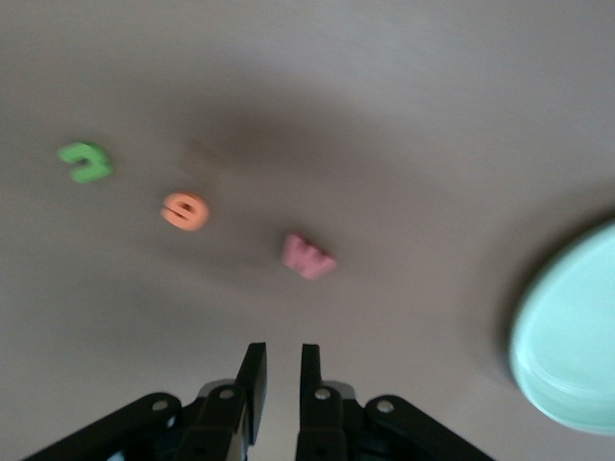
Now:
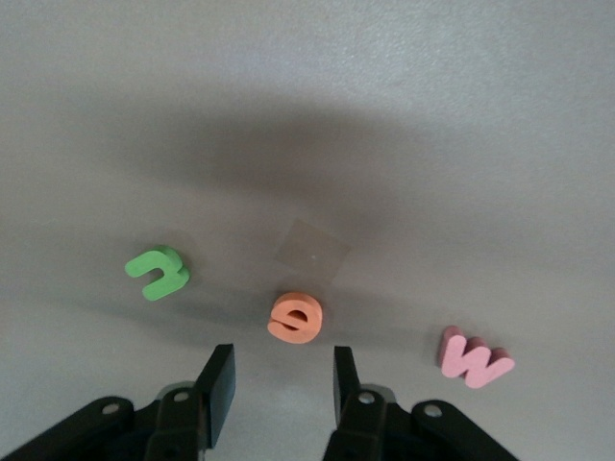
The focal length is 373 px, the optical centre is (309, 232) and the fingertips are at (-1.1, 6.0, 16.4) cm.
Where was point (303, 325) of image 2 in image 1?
[189, 215]
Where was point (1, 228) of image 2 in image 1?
out of view
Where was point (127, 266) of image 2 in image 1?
[59, 152]
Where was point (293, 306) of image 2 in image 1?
[184, 201]
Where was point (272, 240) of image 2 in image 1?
[173, 151]
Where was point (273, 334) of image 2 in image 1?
[166, 219]
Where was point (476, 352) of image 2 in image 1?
[310, 252]
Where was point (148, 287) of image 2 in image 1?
[75, 172]
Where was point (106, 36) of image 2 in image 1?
out of view
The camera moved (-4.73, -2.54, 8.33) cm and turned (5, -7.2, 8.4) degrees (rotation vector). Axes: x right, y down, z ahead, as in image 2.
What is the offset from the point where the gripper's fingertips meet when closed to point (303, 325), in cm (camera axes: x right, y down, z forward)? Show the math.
Same point in image 1: (189, 215)
Lens distortion: small
With the camera's turn undone = (189, 215) rotated by (-5, 7.2, -8.4) degrees = (240, 261)
Parallax in y = 261 - 325 = -64 px
Pixels from centre = 261 - 232 = 29 px
Depth = (focal length * move down - pixels from centre * move ahead) / parallax = (373 * (-2.54) - 29 * 8.33) / (-64) = (-947.42 - 241.57) / (-64) = -1188.99 / (-64) = 18.6 cm
Right of the camera = (x - centre x) * depth / focal length = (303 - 309) * 18.6 / 373 = -0.3 cm
Down from the camera = (y - centre y) * depth / focal length = (325 - 232) * 18.6 / 373 = 4.6 cm
From the fingertips = (right, down, depth) - fingertips = (-0.3, 4.6, 18.6) - (-1.1, 6.0, 16.4) = (0.8, -1.4, 2.2) cm
Would closing now pinch that exact spot? no
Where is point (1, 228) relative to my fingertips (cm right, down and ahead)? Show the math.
Same point in image 1: out of view, so can't triangulate
Depth ≈ 18.8 cm
Right of the camera ≈ -15.7 cm
Down from the camera ≈ -0.2 cm
From the fingertips = (right, down, depth) - fingertips = (-15.7, -0.2, 18.8) - (-1.1, 6.0, 16.4) = (-14.6, -6.2, 2.4) cm
Would closing now pinch that exact spot? no
